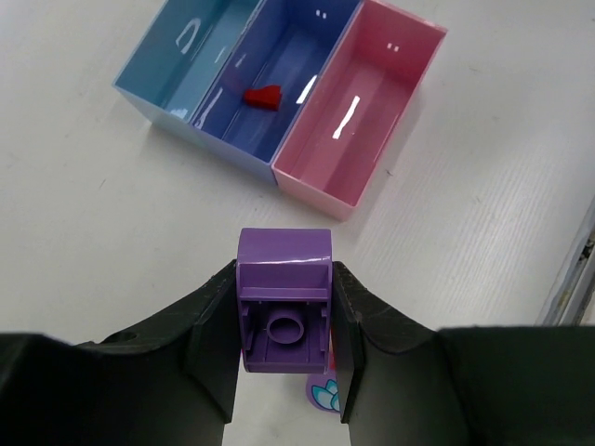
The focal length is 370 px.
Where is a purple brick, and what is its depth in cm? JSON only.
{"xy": [284, 271], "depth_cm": 12.2}
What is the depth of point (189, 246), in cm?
34.5
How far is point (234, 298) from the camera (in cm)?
11.9
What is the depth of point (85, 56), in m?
0.375
